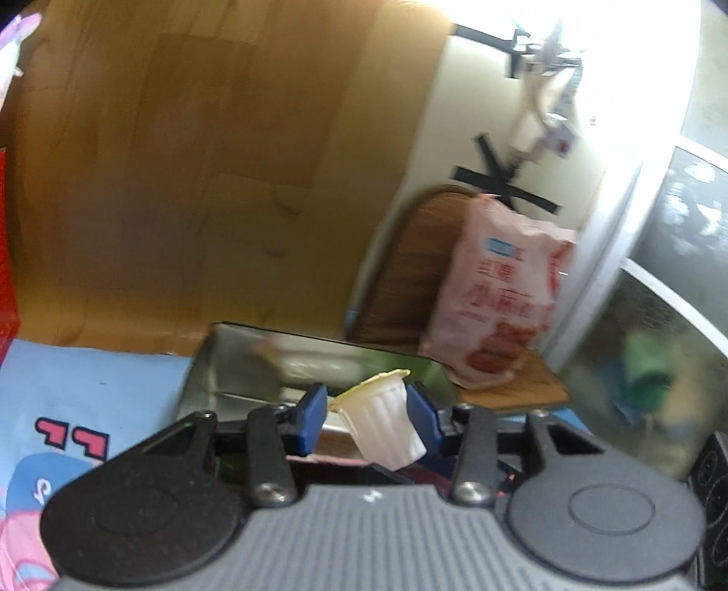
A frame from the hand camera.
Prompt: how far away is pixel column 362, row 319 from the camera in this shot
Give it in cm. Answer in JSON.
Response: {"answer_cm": 43.1}

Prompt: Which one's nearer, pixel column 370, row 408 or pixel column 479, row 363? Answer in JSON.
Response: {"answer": "pixel column 370, row 408"}

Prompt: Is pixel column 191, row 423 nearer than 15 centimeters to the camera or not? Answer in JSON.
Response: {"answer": true}

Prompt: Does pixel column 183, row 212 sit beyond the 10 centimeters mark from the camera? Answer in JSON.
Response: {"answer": true}

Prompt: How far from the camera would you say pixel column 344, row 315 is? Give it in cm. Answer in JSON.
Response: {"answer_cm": 42.6}

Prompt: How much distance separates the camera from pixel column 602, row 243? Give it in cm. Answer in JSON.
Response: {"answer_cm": 50.9}

